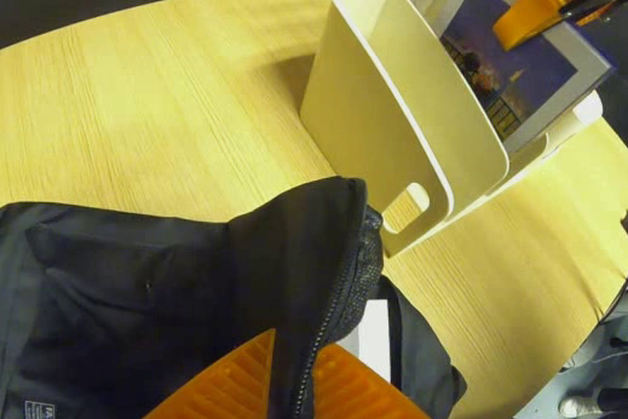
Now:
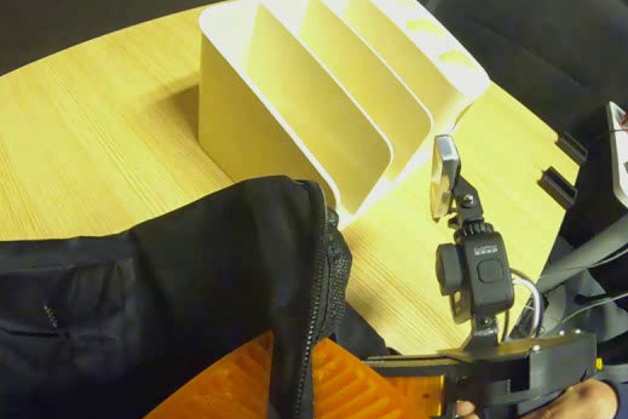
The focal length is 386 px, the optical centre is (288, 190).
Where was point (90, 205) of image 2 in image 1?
[175, 162]
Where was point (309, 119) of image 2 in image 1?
[422, 113]
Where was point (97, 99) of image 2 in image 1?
[198, 56]
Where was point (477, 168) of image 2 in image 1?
[569, 196]
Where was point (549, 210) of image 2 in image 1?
[624, 250]
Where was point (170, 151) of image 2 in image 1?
[268, 121]
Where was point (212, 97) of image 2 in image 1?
[327, 72]
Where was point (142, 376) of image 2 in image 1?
[194, 352]
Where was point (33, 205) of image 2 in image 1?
[112, 154]
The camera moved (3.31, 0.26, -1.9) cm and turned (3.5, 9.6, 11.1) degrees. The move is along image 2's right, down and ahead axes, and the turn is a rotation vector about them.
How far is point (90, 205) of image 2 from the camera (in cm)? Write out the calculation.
In image 1: (175, 162)
Lens distortion: too large to triangulate
Depth: about 38.9 cm
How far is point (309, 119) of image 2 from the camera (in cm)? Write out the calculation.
In image 1: (422, 113)
Lens distortion: too large to triangulate
Depth: about 41.3 cm
